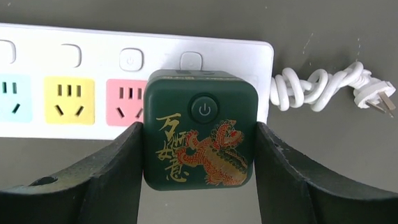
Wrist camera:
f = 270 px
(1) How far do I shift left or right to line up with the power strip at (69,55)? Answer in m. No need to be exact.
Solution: 0.09 m left
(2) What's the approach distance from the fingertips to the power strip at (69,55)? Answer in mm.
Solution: 56 mm
